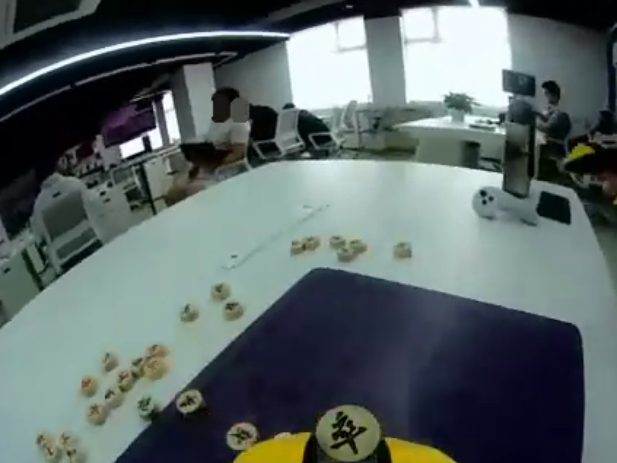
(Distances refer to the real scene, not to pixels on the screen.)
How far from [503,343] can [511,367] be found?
0.103 feet

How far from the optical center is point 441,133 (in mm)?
2178

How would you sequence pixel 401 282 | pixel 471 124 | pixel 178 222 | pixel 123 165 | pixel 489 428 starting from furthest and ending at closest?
1. pixel 123 165
2. pixel 471 124
3. pixel 178 222
4. pixel 401 282
5. pixel 489 428

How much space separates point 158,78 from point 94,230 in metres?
5.134

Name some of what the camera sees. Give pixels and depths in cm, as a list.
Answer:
- white bench [432, 209]: 58.4 cm
- purple chessboard [461, 377]: 22.4 cm

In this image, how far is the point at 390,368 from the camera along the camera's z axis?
25.2 centimetres

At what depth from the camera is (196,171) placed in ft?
7.799

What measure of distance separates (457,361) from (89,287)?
2.348 ft

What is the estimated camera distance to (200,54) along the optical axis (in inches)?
202.57

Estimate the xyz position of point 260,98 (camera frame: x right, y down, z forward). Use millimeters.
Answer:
(-1019, -2786, 5924)

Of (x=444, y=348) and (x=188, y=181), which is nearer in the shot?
(x=444, y=348)

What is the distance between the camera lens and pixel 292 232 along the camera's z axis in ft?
1.887

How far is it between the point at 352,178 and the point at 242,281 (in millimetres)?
523

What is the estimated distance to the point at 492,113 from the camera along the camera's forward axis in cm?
372.8

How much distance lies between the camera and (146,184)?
10.243ft

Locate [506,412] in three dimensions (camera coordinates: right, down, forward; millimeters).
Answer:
(161, 139, 178)

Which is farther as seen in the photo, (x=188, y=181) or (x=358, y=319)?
(x=188, y=181)

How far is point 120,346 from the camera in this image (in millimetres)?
351
